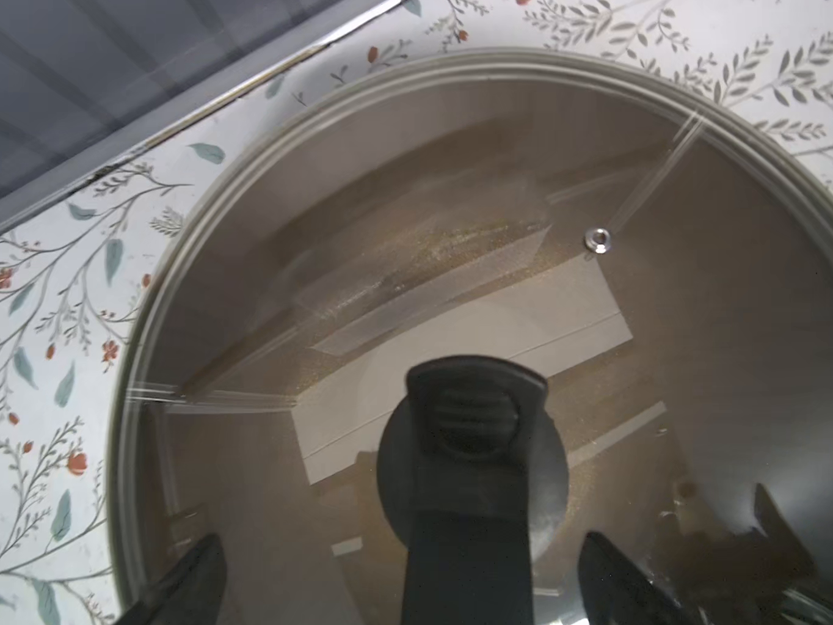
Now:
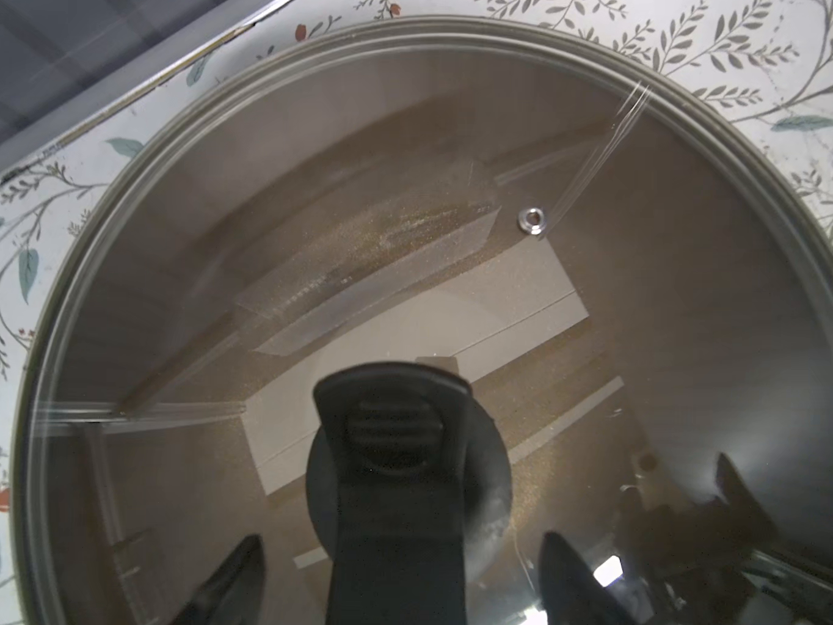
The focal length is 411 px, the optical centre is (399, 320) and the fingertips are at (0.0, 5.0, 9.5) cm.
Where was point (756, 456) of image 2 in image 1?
[798, 492]
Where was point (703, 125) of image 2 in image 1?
[765, 156]
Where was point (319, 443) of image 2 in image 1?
[398, 426]
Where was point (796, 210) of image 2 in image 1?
out of view
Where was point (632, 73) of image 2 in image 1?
[694, 105]
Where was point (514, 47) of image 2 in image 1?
[578, 78]
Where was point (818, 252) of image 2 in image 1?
out of view
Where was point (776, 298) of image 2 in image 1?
out of view
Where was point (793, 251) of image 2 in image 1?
out of view
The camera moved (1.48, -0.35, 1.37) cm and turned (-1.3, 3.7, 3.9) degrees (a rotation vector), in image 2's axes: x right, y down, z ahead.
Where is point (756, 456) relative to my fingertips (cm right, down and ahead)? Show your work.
Same point in image 1: (798, 492)
Lens distortion: small
Without the rotation = (798, 492) rotated by (1.3, -3.7, -3.9) degrees = (756, 447)
Disparity in y = 447 - 456 = -9 px, too small to triangulate
Depth by eye ≈ 14.3 cm
Right of the camera ≈ 12.5 cm
Down from the camera ≈ 4.4 cm
Offset = (right, down, depth) - fingertips = (12.5, 4.4, 14.3) - (0.0, 5.0, 9.5) = (12.5, -0.6, 4.8) cm
Between the fingers? no
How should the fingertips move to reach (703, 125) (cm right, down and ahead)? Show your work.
Same point in image 1: (765, 156)
Lens distortion: small, but non-square pixels can throw off triangulation
Depth by eye ≈ 13.0 cm
Right of the camera ≈ 9.7 cm
Down from the camera ≈ -5.8 cm
Offset = (right, down, depth) - fingertips = (9.7, -5.8, 13.0) - (0.0, 5.0, 9.5) = (9.7, -10.8, 3.5) cm
Between the fingers? no
